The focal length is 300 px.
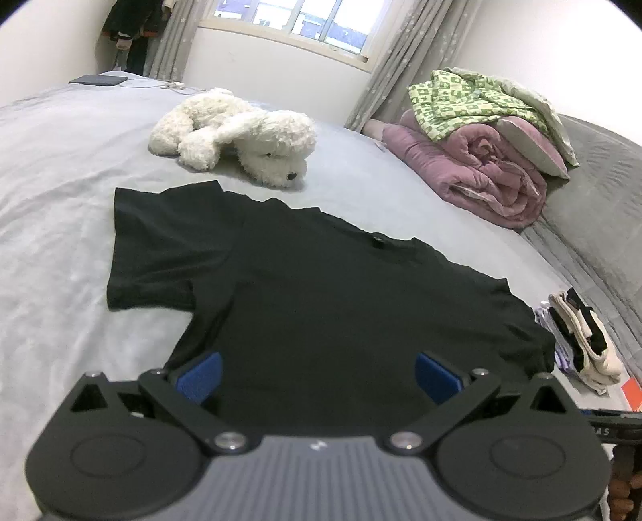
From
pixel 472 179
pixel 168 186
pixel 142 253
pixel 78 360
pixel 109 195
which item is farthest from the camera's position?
pixel 472 179

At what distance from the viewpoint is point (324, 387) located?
0.617 feet

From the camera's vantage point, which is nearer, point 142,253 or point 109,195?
point 142,253

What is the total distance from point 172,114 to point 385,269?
1.406 ft

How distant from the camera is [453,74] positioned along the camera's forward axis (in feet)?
2.950

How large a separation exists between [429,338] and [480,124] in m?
0.855

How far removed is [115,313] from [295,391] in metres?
0.132

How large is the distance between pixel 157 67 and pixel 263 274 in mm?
2458

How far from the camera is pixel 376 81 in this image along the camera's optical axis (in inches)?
72.31

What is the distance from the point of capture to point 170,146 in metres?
0.384

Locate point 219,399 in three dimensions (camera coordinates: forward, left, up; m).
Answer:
(0.154, 0.056, -0.066)

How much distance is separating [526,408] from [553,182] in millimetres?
1250

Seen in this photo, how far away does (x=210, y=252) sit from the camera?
9.60 inches

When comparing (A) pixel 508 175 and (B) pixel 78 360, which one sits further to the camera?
(A) pixel 508 175

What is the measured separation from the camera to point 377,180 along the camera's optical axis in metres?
0.678

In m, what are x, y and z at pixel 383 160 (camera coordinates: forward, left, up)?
(0.936, -0.221, 0.413)

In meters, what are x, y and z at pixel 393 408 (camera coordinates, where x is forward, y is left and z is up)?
(0.194, -0.053, -0.090)

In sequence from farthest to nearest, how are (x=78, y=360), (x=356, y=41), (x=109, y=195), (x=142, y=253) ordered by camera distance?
1. (x=356, y=41)
2. (x=109, y=195)
3. (x=142, y=253)
4. (x=78, y=360)

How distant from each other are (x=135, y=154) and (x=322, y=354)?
0.397 meters

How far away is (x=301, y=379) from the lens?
18.7 cm

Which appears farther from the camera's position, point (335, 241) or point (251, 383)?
point (335, 241)

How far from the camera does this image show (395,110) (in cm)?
196.8

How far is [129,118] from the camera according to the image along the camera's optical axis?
1.613 feet
